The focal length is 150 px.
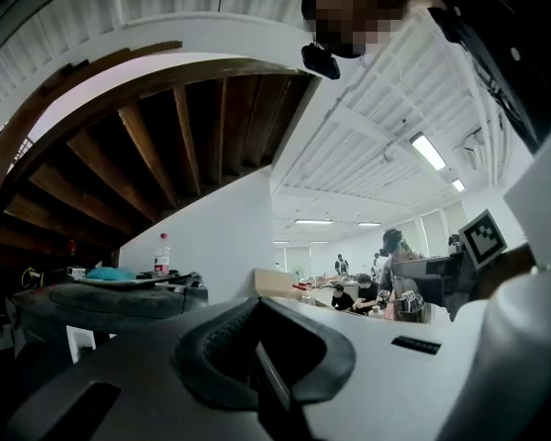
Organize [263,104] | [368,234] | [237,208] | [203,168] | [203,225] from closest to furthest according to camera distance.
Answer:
[263,104] → [203,168] → [203,225] → [237,208] → [368,234]

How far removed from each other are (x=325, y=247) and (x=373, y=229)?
6.211ft

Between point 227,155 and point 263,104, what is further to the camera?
point 227,155

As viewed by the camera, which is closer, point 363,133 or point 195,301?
point 195,301

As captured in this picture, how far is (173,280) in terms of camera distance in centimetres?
38.9

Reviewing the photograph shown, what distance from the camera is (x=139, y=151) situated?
1.900 ft

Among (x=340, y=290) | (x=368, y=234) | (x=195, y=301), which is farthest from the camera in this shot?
(x=368, y=234)

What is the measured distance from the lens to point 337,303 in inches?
112.33

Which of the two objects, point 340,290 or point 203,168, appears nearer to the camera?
point 203,168

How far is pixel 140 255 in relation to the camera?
1125 millimetres

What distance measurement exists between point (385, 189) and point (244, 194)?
3175 mm

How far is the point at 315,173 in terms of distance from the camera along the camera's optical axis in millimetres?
2479

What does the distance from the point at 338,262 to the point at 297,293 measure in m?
4.77

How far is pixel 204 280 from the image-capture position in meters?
1.35

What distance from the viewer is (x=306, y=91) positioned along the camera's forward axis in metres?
1.05

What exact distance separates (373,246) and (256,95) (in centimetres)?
537.8

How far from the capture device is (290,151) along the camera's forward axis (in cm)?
159.5

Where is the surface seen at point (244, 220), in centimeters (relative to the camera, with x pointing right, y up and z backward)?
(-36.2, 0.1, -169.9)

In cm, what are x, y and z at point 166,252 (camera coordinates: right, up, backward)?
(-46.1, -13.6, -53.1)

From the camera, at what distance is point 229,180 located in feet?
5.50

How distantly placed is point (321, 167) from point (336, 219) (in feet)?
9.41

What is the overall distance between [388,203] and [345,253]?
2.35 m

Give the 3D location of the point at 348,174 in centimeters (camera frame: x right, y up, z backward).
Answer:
(131.3, 81.4, -252.6)
